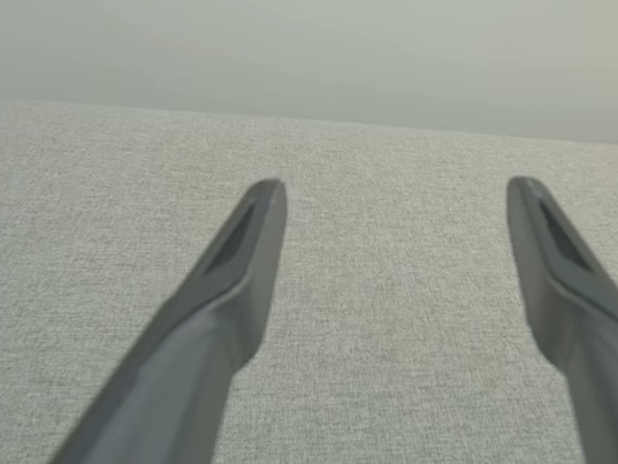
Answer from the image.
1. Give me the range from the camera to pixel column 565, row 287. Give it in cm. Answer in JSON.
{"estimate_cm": 7.8}
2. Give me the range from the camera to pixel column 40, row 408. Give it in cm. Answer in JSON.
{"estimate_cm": 24.1}
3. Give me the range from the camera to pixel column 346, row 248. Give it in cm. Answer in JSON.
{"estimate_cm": 32.4}
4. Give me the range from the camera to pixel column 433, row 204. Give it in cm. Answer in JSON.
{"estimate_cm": 36.7}
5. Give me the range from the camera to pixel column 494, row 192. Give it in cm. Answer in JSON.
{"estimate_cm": 38.8}
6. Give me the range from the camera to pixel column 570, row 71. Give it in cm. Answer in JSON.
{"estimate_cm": 65.8}
